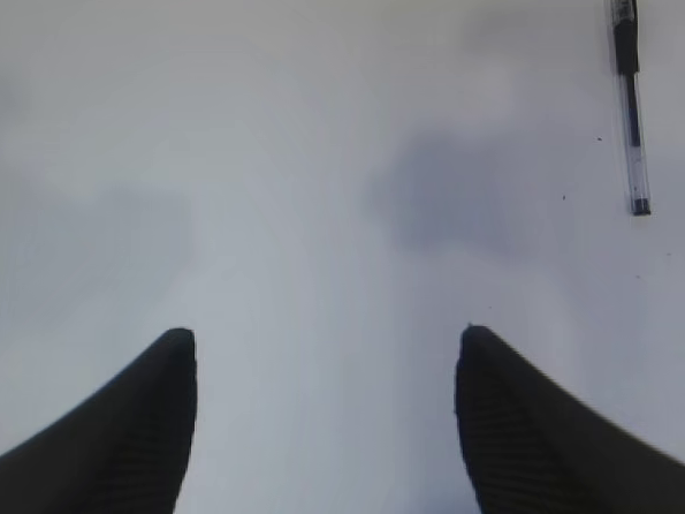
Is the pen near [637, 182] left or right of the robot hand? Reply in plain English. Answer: With respect to the fingers, the pen near [637, 182] is located on the right.
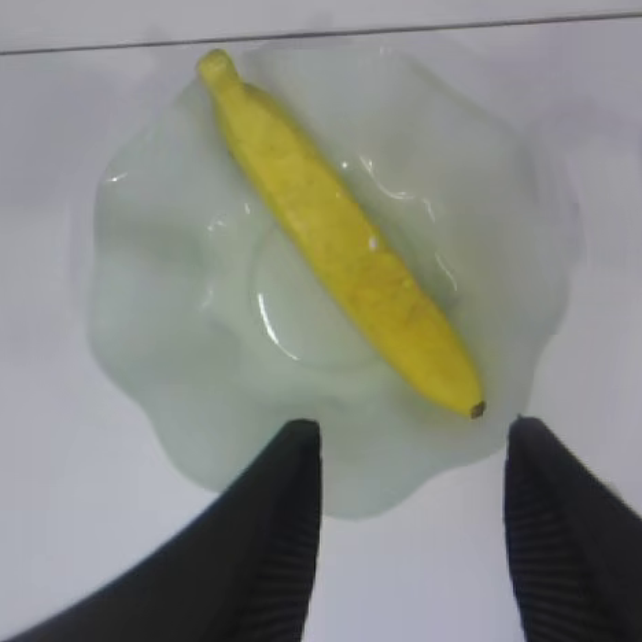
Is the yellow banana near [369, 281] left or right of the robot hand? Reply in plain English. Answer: With respect to the fingers, the yellow banana near [369, 281] is located on the left.
